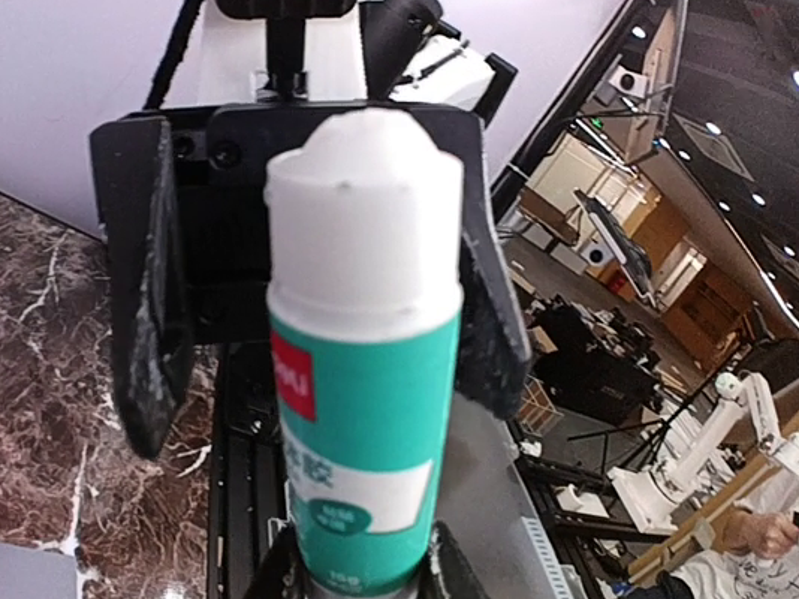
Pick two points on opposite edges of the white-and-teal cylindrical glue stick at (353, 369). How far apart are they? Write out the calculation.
Actual size ≈ 2.1 cm
Edge pixels: (276, 369), (454, 369)
Apparent size = 454 - 276 = 178 px
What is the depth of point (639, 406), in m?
3.544
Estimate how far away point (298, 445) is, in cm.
6.2
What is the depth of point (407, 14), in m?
0.203
